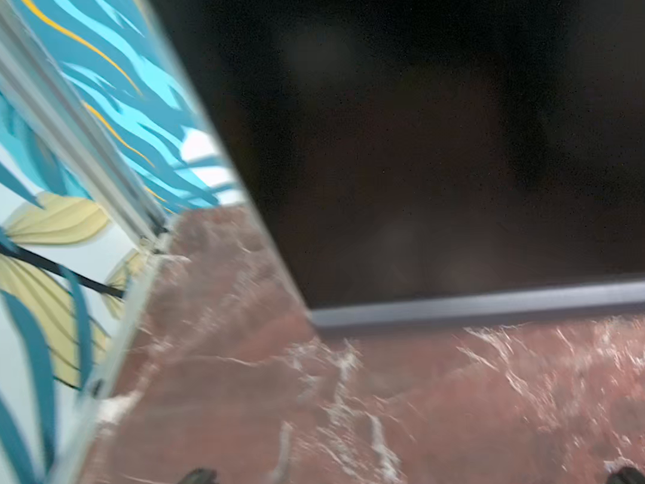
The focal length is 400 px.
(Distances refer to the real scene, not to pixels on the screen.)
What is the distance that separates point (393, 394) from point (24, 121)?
1.282 ft

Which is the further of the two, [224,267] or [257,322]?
[224,267]

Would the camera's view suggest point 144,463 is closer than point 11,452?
Yes

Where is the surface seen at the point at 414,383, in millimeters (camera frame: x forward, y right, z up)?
(292, 71, -100)

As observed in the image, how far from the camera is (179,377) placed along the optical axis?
356 mm

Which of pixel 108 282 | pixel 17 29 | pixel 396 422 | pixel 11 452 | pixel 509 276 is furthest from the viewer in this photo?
pixel 108 282

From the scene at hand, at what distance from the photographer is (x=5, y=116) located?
41.1 cm

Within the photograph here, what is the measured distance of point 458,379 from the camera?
28.3cm

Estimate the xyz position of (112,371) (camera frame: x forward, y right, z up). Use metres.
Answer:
(0.382, -0.170, -0.103)

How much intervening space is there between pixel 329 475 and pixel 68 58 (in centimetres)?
39.6

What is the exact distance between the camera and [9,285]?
388 mm

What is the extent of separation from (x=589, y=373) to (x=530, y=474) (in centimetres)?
8.3

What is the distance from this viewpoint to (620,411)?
234 mm

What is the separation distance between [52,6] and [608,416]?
520 millimetres

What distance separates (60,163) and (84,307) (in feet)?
0.432

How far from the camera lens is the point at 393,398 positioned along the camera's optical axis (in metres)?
0.290

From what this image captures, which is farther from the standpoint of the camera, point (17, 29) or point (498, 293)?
point (17, 29)

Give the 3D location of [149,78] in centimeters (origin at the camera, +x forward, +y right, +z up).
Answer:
(41.7, -15.1, 13.9)

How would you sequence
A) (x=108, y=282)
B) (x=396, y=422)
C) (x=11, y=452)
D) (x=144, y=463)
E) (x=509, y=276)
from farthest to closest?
(x=108, y=282), (x=11, y=452), (x=144, y=463), (x=396, y=422), (x=509, y=276)

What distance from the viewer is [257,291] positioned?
39.2cm

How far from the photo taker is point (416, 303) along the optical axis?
0.378 ft

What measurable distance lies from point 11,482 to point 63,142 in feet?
0.893

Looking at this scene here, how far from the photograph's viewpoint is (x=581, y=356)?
10.40 inches
